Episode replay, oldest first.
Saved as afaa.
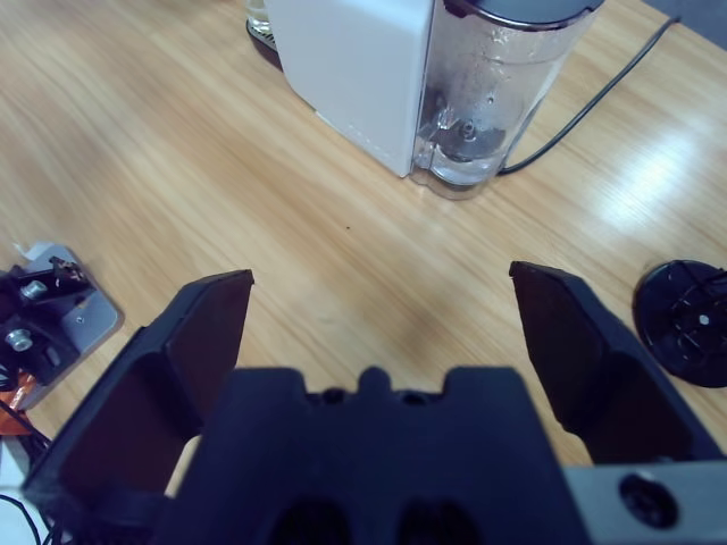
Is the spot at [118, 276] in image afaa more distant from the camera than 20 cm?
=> Yes
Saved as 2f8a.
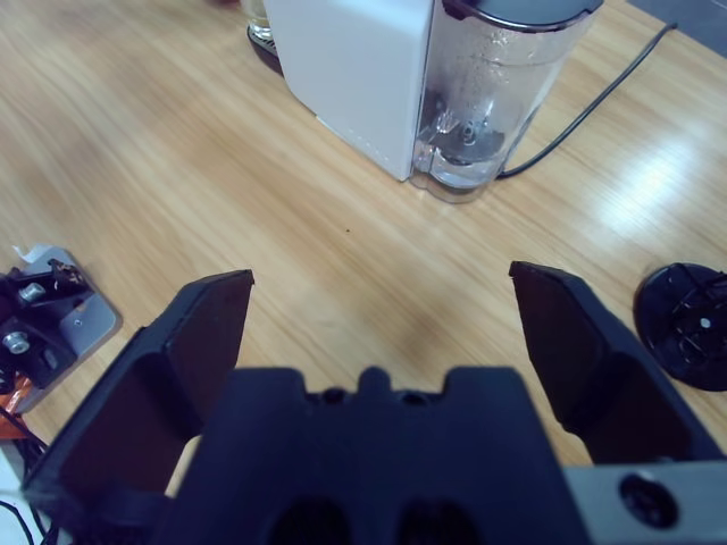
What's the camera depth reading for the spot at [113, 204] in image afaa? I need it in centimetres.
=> I'd estimate 32.9 cm.
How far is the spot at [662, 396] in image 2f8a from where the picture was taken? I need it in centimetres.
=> Depth: 6.3 cm.
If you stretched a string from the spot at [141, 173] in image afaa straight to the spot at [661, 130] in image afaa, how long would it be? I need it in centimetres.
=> They're about 54.4 cm apart.
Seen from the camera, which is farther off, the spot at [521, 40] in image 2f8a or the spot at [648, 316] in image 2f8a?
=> The spot at [648, 316] in image 2f8a, I'd say.
